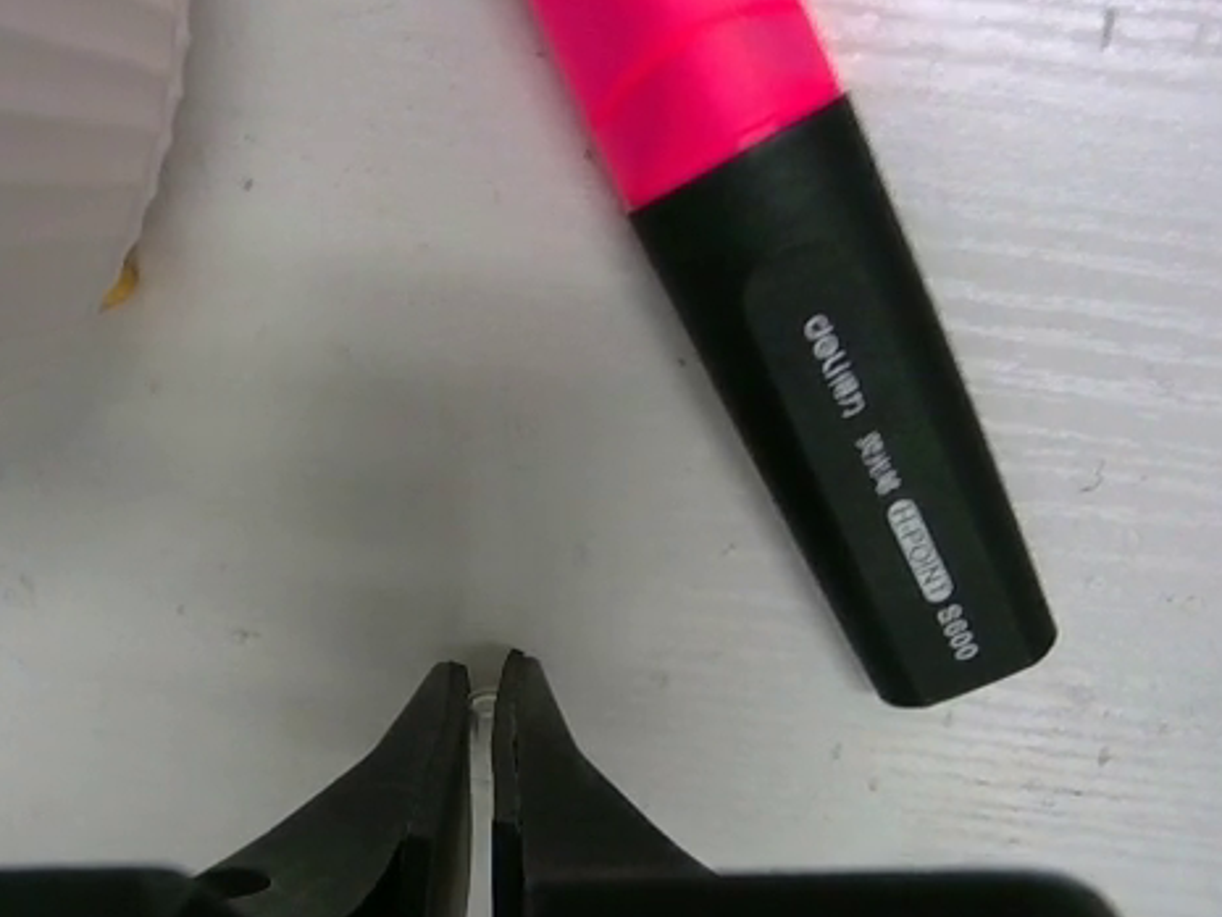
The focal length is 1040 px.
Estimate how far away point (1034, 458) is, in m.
0.133
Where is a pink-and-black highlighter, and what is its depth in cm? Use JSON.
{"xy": [718, 114], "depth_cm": 11.1}
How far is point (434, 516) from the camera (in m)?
0.146
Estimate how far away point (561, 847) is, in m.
0.081
